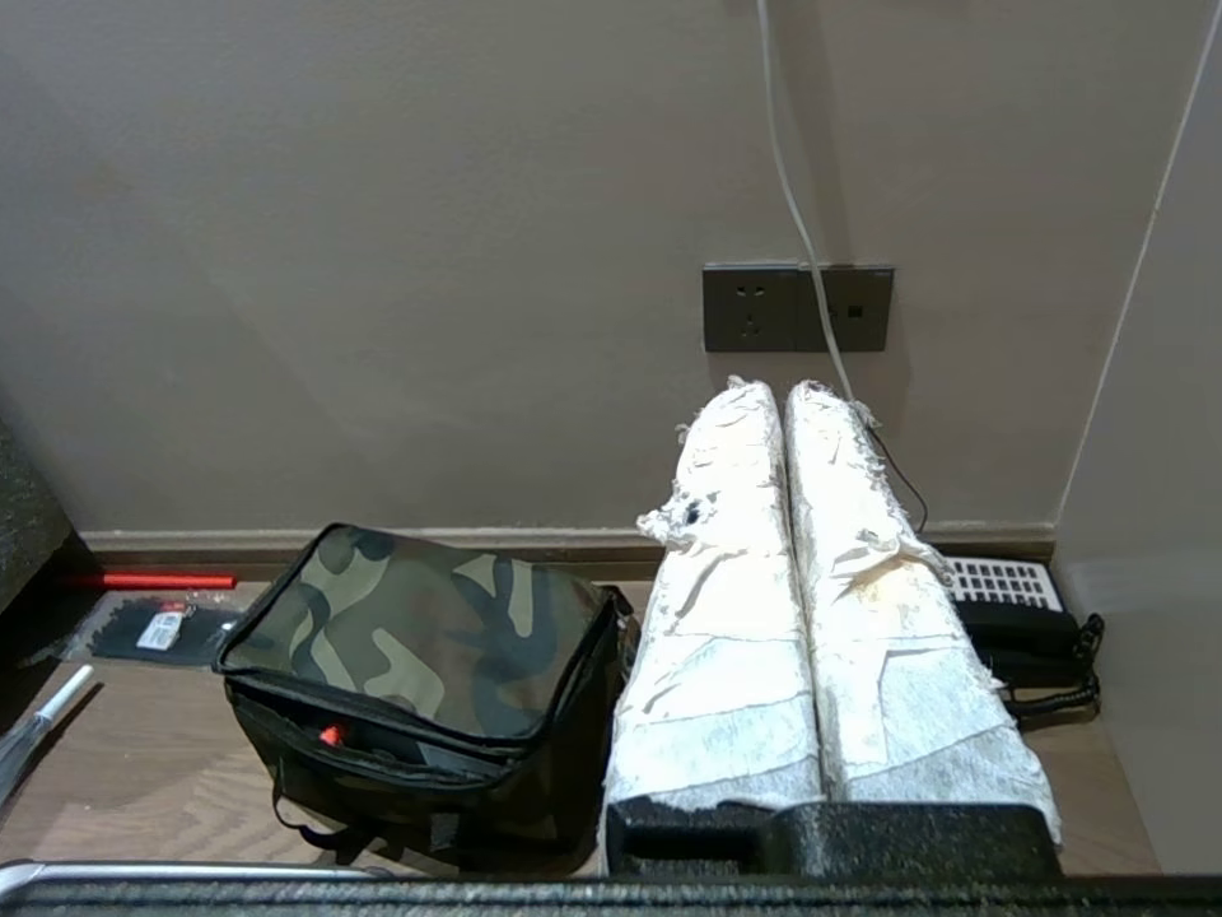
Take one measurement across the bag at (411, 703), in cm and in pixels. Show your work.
Physical size: about 26.5 cm
Edges: (382, 837), (447, 546)
Apparent size = sqrt((447 - 382)^2 + (837 - 546)^2) = 298 px
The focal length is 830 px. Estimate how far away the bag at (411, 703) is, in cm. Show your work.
Distance from the camera = focal length * physical size / apparent size = 830 * 26.5 / 298 = 73.8 cm
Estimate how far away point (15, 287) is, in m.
0.788
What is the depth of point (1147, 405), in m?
0.748
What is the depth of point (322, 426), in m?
0.886
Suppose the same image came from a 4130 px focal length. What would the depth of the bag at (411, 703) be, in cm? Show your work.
Distance from the camera = focal length * physical size / apparent size = 4130 * 26.5 / 298 = 367.3 cm
